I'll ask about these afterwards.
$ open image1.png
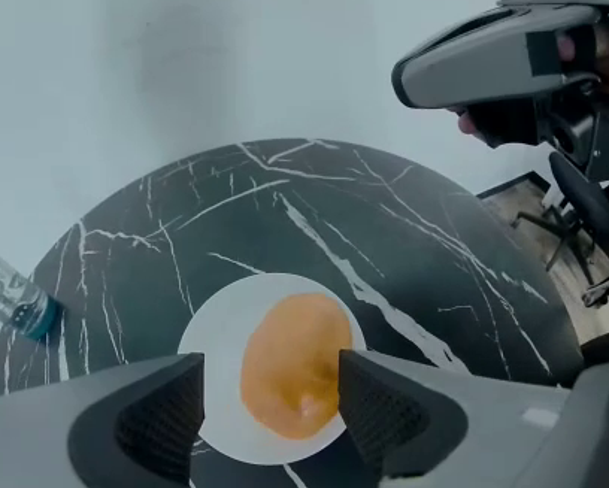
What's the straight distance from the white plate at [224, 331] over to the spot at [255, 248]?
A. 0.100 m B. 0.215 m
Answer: A
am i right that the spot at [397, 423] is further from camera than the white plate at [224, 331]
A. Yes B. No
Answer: B
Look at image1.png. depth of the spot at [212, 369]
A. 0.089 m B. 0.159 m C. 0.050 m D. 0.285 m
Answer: B
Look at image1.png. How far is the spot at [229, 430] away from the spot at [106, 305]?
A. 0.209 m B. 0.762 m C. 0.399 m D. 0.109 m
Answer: A
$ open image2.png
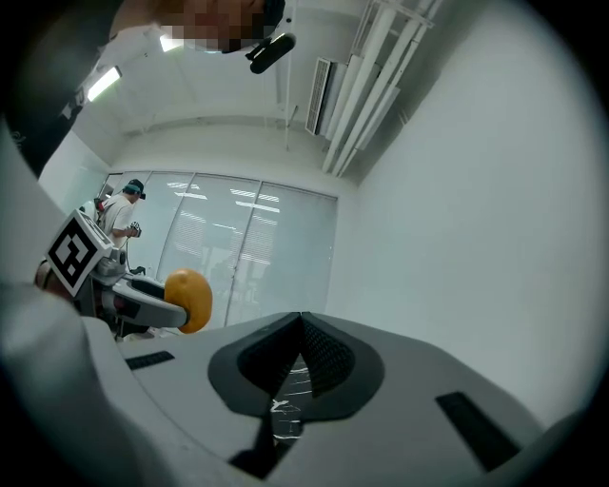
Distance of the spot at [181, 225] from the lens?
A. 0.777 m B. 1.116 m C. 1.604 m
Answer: C
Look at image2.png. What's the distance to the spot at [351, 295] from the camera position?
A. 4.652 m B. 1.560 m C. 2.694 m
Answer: B
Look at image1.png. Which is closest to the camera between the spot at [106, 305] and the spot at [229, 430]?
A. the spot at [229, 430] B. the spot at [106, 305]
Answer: A
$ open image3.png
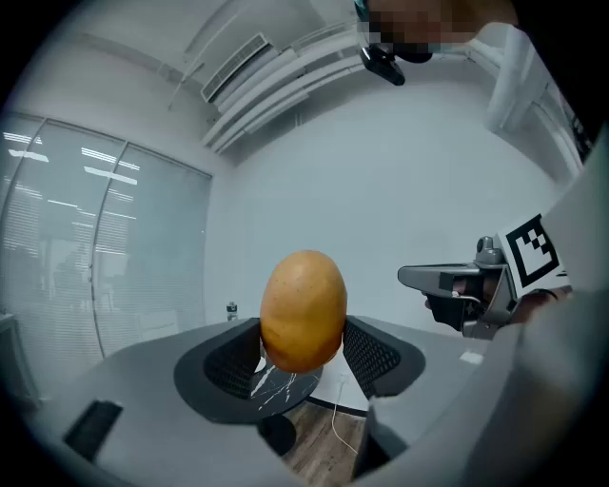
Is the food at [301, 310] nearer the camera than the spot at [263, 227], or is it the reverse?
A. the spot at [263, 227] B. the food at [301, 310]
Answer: B
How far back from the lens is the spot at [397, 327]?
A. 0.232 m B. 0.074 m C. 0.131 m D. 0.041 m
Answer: B
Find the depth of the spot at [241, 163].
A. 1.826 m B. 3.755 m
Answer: A
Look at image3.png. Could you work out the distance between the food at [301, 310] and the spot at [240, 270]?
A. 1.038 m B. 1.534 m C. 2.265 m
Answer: B
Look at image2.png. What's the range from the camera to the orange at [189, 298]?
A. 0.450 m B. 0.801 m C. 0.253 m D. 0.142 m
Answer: D
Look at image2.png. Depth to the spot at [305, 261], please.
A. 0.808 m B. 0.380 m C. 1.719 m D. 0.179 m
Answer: C
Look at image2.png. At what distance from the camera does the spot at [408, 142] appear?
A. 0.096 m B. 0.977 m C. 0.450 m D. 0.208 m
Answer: B
